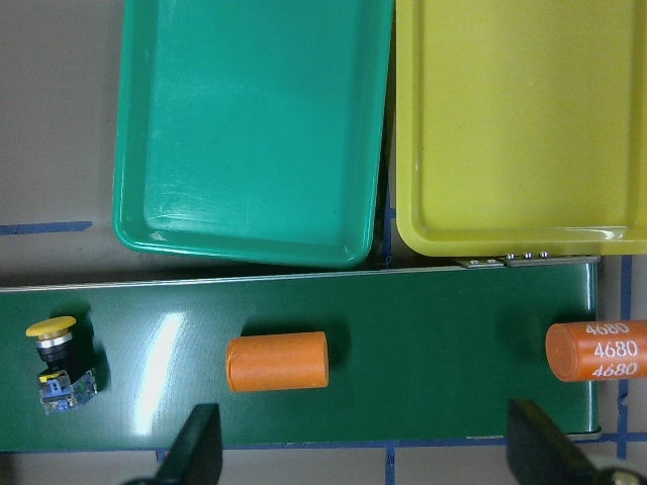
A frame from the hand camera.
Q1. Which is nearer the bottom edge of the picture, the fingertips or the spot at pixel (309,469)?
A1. The spot at pixel (309,469) is nearer the bottom of the picture than the fingertips.

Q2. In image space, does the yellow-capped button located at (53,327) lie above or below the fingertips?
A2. The yellow-capped button located at (53,327) appears above the fingertips in the image.

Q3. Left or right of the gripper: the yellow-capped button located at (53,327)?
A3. The yellow-capped button located at (53,327) lies to the gripper's left.

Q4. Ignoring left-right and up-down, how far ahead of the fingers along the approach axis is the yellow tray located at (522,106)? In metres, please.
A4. The yellow tray located at (522,106) lies ahead of the gripper tips, along the gripper axis, by 0.314 metres.

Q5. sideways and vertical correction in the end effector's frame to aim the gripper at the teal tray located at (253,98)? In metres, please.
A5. The in-plane displacement from the gripper axis to the teal tray located at (253,98) amounts to 0.084 metres to the left and 0.165 metres up.

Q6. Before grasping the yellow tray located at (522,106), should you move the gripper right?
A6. Yes.

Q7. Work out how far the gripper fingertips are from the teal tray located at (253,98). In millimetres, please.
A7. The separation between the fingertips and the teal tray located at (253,98) measures 373 millimetres.

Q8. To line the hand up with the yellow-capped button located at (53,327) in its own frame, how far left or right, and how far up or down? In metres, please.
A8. The sideways and vertical offset from the gripper's axis to the yellow-capped button located at (53,327) is 0.246 metres to the left and 0.042 metres down.

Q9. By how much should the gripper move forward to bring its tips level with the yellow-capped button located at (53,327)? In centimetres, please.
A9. Along the tool axis, the yellow-capped button located at (53,327) sits beyond the tool tip by 23.7 centimetres.

